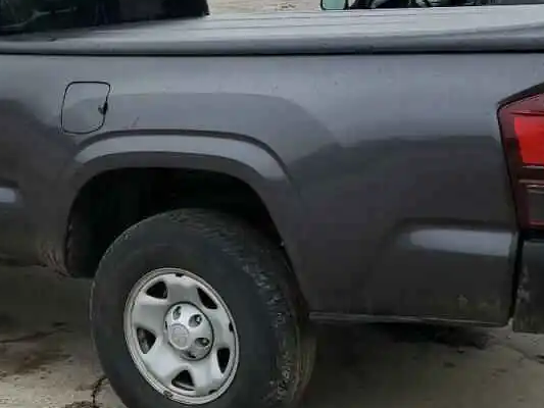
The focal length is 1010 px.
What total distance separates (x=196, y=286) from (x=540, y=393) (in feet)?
5.10

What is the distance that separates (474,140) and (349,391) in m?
1.55

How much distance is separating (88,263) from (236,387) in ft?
2.78

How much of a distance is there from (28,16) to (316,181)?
167cm

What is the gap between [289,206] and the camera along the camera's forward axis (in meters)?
3.21

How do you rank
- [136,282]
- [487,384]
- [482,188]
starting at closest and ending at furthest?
[482,188]
[136,282]
[487,384]

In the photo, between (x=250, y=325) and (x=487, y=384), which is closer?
(x=250, y=325)

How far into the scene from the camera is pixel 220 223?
11.3 feet

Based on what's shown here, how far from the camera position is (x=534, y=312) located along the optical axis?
300 cm

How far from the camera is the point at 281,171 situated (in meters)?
3.20

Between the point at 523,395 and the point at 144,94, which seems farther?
the point at 523,395

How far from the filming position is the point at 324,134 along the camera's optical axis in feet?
10.3

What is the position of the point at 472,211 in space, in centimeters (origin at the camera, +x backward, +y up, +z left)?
(-300, -2, -57)

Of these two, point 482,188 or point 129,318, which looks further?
point 129,318

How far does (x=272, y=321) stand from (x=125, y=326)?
603mm

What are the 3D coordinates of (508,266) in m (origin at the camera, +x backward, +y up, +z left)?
(-2.99, -0.18, -0.67)

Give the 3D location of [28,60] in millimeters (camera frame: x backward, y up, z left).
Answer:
(-3715, 539, 914)

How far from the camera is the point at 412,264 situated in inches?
122

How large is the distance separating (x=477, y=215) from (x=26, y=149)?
1685 mm

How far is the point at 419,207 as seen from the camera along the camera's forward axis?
3.04 meters

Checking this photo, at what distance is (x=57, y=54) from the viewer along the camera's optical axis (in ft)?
12.0

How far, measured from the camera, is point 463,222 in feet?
9.91

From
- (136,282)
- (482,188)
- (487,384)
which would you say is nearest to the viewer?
(482,188)
